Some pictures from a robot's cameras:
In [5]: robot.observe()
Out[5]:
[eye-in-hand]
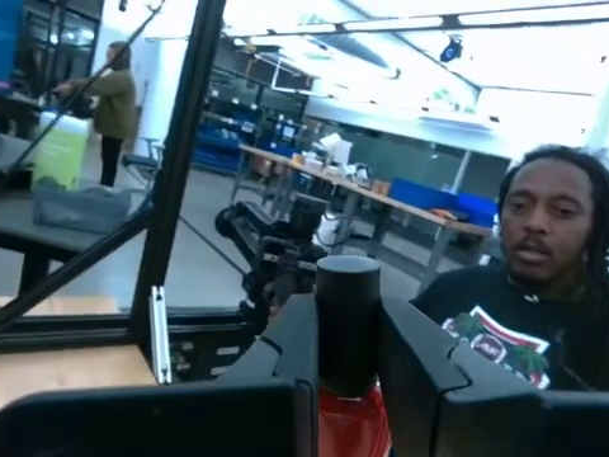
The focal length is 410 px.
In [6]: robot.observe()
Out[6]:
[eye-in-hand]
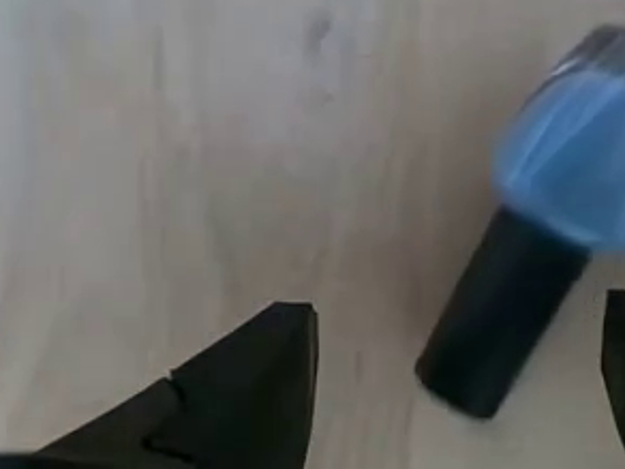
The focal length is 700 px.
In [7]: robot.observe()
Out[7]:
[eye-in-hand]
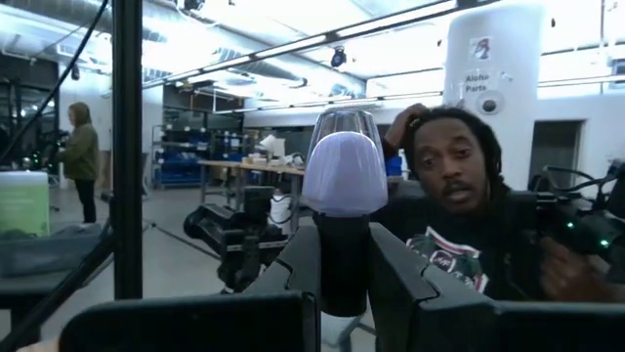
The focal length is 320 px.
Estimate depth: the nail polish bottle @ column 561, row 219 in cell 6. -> 0.10 metres
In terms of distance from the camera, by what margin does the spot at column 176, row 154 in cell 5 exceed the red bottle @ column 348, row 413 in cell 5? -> 0.53 metres
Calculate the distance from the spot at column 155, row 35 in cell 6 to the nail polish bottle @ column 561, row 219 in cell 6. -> 0.07 metres
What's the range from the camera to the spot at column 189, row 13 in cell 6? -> 0.12 metres
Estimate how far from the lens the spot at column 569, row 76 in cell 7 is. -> 4.07 metres
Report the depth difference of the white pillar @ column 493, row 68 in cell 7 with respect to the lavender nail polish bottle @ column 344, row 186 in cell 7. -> 2.36 metres
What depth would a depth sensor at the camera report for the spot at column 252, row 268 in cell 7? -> 0.60 metres
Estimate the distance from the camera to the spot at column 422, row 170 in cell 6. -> 0.12 metres
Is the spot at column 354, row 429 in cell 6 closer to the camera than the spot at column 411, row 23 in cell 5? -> yes
